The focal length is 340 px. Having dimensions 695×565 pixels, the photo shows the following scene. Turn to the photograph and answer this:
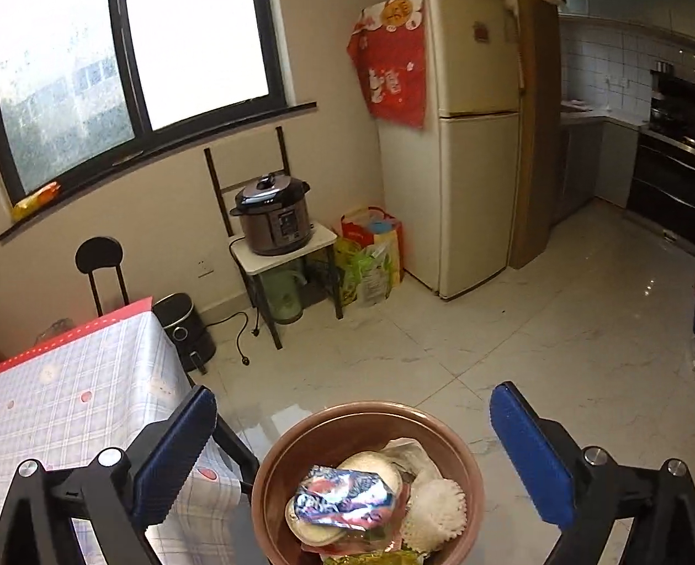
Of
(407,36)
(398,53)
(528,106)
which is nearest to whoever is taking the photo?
(407,36)

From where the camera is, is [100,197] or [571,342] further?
[571,342]

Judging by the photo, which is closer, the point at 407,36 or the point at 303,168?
the point at 407,36

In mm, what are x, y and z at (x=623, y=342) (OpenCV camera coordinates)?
(1287, 274, 1177)

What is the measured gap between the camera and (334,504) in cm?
32.6

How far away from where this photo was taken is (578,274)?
1.615m

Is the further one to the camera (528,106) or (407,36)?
(528,106)

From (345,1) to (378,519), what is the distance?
1822mm

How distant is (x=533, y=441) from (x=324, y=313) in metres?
1.577

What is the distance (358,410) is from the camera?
1.361 ft

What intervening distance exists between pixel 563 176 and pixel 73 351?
256.1 centimetres

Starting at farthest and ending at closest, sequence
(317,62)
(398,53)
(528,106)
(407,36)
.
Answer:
(317,62)
(528,106)
(398,53)
(407,36)

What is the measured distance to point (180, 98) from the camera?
1231mm

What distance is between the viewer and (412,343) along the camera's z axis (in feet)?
4.631

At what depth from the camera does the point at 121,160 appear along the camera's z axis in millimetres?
1136

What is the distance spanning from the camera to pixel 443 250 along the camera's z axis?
143.6 cm

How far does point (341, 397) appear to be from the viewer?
1.236 m

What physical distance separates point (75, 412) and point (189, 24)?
1545 millimetres

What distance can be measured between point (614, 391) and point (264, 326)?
162.4 centimetres

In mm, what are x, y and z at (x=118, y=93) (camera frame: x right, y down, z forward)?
(-996, -826, 1055)

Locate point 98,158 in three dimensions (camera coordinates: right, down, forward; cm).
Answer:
(-107.8, -54.0, 110.7)

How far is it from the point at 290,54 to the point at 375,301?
1246mm

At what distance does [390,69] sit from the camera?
3.957 feet
